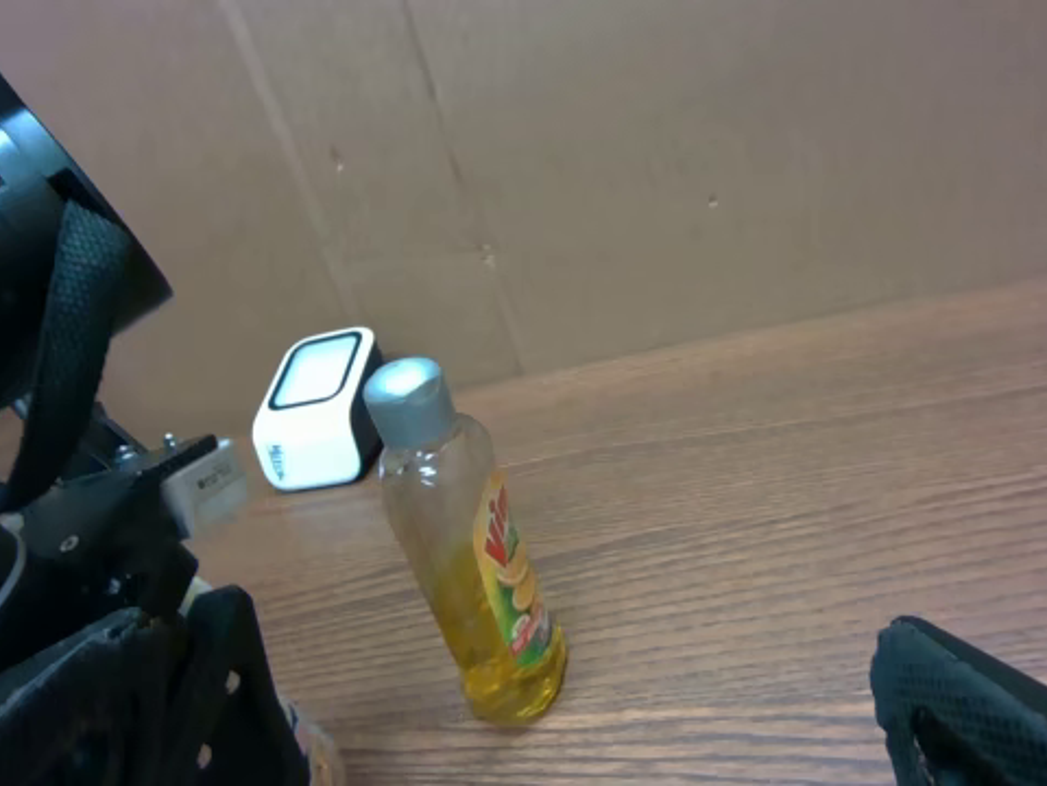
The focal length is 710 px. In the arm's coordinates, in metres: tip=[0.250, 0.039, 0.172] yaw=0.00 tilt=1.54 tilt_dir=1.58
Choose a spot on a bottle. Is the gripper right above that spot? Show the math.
Bottle: pixel (439, 472)
Going straight down, the gripper lands: below the picture
Error right in the picture ~ -0.058 m
Error up in the picture ~ 0.161 m
Picture right, in the arm's axes = (cos(yaw), sin(yaw)) = (cos(0.00), sin(0.00)) = (1.000, 0.000)
Picture up, in the arm's axes = (-sin(yaw), cos(yaw)) = (0.000, 1.000)
Move = error right * picture right + error up * picture up = -0.058 * (1.000, 0.000) + 0.161 * (0.000, 1.000) = (-0.058, 0.161) m
New position = tip + move = (0.250, 0.039) + (-0.058, 0.161) = (0.192, 0.200) m
Distance to move = sqrt((-0.058)**2 + 0.161**2) = 0.171 m
Lined up (within 0.02 m)? 0.171 >= 0.02, so no
